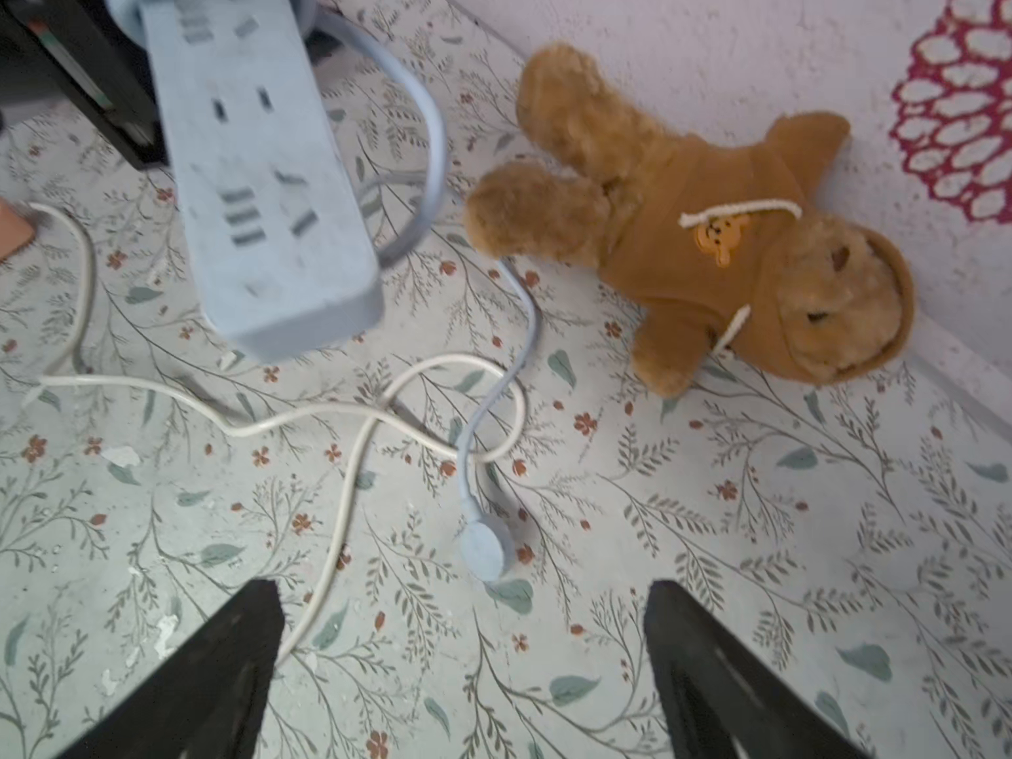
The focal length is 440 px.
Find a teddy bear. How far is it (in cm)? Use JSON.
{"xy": [692, 222], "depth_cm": 30.2}
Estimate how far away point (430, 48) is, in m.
0.51
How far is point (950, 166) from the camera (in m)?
0.30
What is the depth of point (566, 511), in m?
0.32
